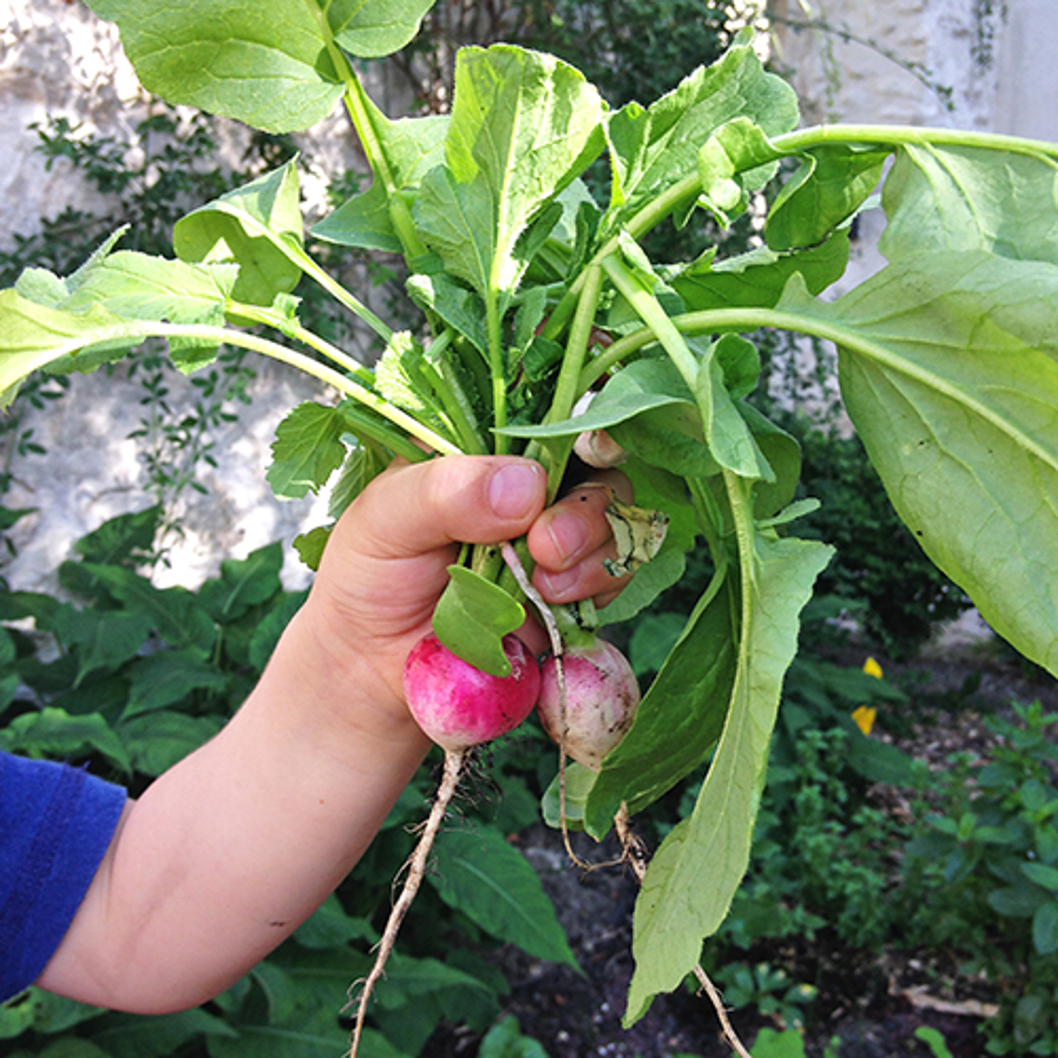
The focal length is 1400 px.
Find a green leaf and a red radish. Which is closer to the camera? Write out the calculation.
Green leaf: at (726, 783), depth ≈ 27.8 cm
Red radish: at (468, 692), depth ≈ 33.4 cm
Depths: 27.8 < 33.4
Answer: green leaf
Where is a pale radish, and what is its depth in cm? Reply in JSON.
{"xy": [589, 701], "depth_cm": 34.2}
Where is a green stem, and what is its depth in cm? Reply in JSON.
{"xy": [278, 356], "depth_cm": 31.5}
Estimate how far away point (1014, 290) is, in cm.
26.1
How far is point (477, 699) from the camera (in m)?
0.334
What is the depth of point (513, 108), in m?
0.293
